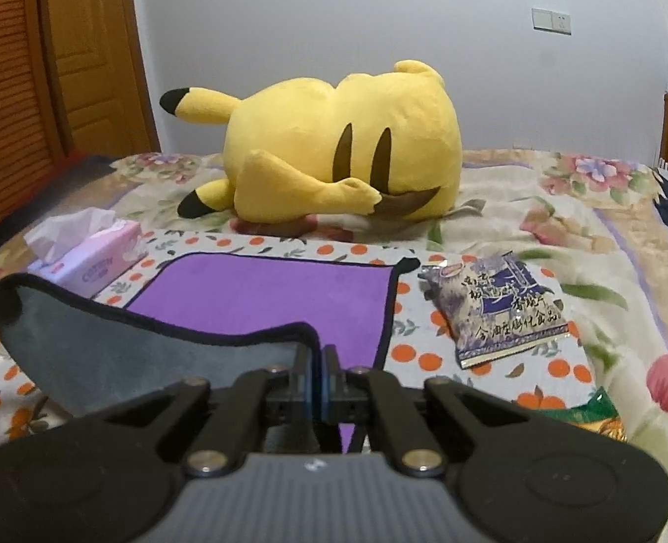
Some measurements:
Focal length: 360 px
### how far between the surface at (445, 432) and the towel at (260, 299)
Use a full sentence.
The surface at (445, 432) and the towel at (260, 299) are 32 cm apart.

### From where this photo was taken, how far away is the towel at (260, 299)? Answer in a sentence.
The distance from the camera to the towel at (260, 299) comes out to 37 cm.

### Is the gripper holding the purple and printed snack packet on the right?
No, that packet is lying on the bed away from the gripper.

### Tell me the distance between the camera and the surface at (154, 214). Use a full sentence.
Measured from the camera, the surface at (154, 214) is 68 cm away.

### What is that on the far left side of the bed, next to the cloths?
A pack of tissues

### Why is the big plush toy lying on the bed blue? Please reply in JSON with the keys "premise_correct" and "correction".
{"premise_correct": false, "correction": "The big plush toy is yellow, not blue."}

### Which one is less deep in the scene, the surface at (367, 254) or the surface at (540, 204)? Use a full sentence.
Between the surface at (367, 254) and the surface at (540, 204), the one closer to the camera is the surface at (367, 254).

